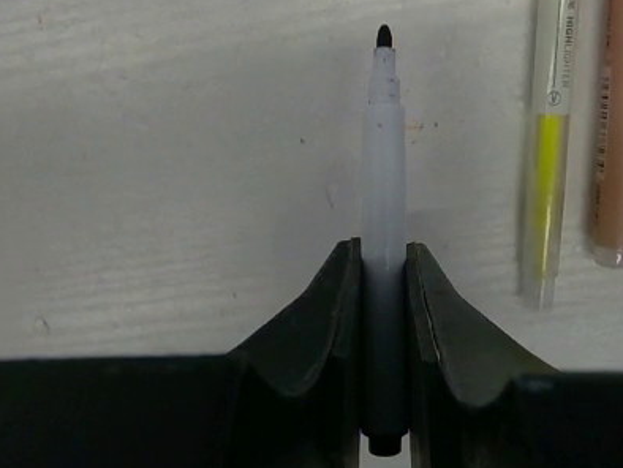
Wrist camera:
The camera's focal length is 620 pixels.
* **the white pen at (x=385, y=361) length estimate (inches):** 4
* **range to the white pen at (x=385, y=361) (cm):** 12
